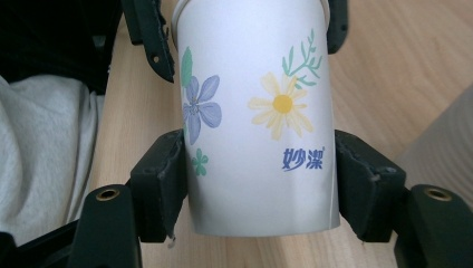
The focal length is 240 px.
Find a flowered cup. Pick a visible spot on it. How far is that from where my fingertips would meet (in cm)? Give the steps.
Where the fingertips would meet: pixel (255, 147), depth ≈ 11.2 cm
Flowered cup: pixel (250, 41), depth ≈ 7.4 cm
Ahead = object depth − fingertip depth = 7.4 − 11.2 = -3.8 cm
Right of the fingertips ≈ -0.4 cm
Down from the fingertips ≈ -3.5 cm
Straight-line distance = √(ahead² + right² + down²) = √((-3.8)² + (-0.4)² + (-3.5)²) = 5.2 cm
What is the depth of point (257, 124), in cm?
7.4
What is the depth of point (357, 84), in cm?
22.8
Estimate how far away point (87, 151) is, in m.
0.23
